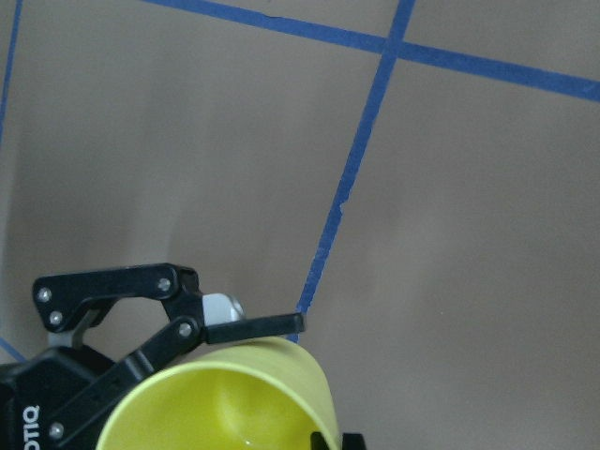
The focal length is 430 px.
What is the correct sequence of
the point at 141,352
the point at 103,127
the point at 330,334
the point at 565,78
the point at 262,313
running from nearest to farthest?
1. the point at 141,352
2. the point at 565,78
3. the point at 330,334
4. the point at 262,313
5. the point at 103,127

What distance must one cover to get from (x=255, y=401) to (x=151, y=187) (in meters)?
0.23

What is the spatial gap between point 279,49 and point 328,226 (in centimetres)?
13.0

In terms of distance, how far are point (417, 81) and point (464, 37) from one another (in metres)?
0.03

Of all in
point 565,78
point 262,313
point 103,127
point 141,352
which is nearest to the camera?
point 141,352

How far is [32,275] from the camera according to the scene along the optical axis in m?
0.46

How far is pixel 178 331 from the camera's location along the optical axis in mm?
164

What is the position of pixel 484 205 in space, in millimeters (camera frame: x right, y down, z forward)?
(107, -10, 252)

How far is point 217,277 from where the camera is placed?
0.35 meters

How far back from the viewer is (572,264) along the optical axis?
0.23m

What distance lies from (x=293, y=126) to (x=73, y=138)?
0.786 feet

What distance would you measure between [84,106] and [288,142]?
221mm

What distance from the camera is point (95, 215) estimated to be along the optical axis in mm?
407

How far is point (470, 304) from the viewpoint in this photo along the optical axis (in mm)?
259

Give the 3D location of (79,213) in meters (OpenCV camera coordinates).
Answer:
(-0.213, -0.010, 0.417)

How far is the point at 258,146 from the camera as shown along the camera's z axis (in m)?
0.32

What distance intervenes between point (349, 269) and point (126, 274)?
16.0cm

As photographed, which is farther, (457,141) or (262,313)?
(262,313)

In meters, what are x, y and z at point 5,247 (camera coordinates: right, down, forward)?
(-0.329, 0.027, 0.481)

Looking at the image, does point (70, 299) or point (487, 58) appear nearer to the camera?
point (70, 299)

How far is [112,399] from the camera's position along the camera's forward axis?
0.514 feet

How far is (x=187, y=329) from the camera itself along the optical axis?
16.4 centimetres

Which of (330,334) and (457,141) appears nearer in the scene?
(457,141)
